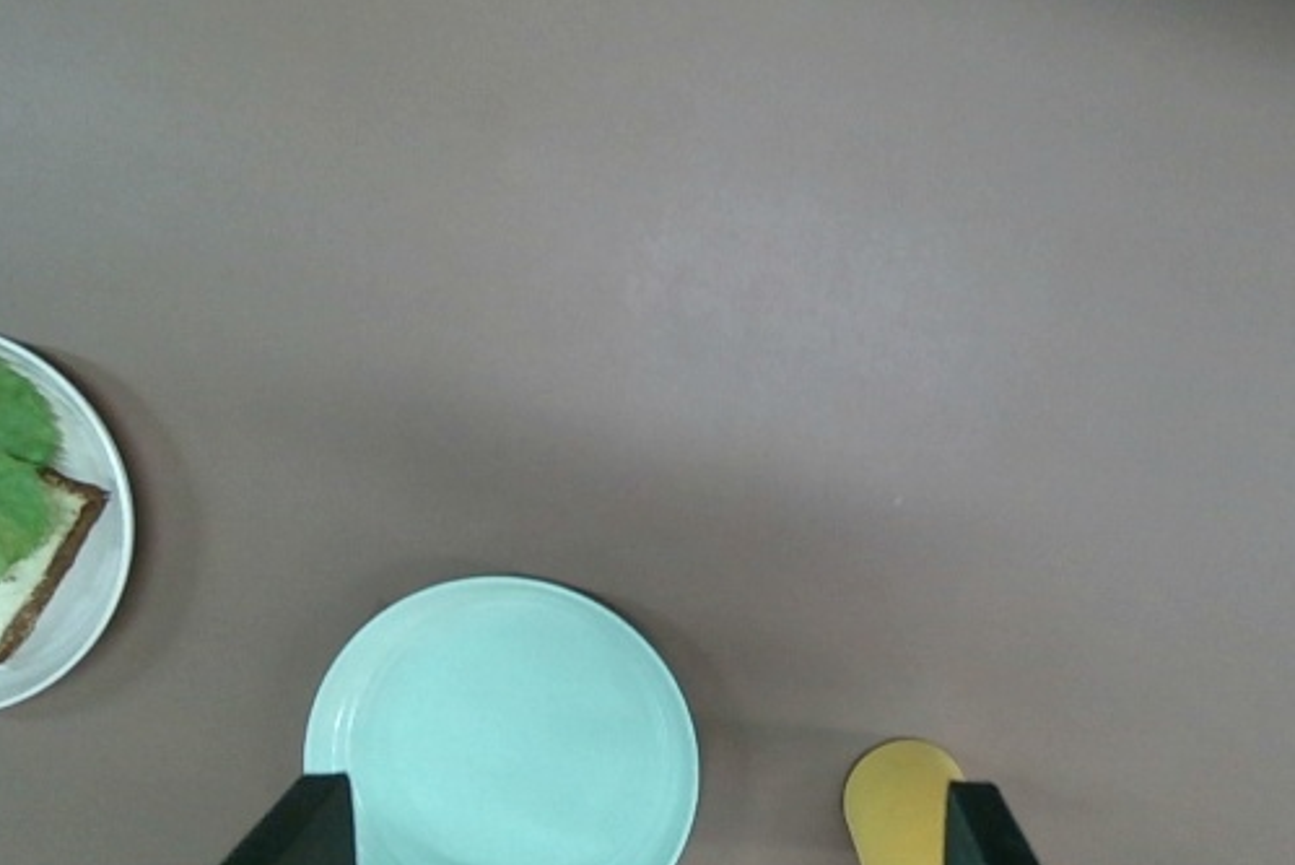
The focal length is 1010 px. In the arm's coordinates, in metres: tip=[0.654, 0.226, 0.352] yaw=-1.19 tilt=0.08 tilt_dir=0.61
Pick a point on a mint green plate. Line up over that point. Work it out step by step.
Mint green plate: at (507, 728)
Going straight down, the gripper lands at: (711, 530)
Error right in the image ~ -0.106 m
Error up in the image ~ -0.102 m
Image right, in the arm's axes = (cos(yaw), sin(yaw)) = (cos(-1.19), sin(-1.19)) = (0.372, -0.928)
Image up, in the arm's axes = (-sin(yaw), cos(yaw)) = (0.928, 0.372)
Move = error right * image right + error up * image up = -0.106 * (0.372, -0.928) + (-0.102) * (0.928, 0.372) = (-0.134, 0.060) m
Target = tip + move = (0.654, 0.226) + (-0.134, 0.060) = (0.520, 0.286) m
Distance to move = sqrt((-0.134)**2 + 0.060**2) = 0.147 m
Lined up to begin with (within 0.02 m)? 0.147 >= 0.02, so no
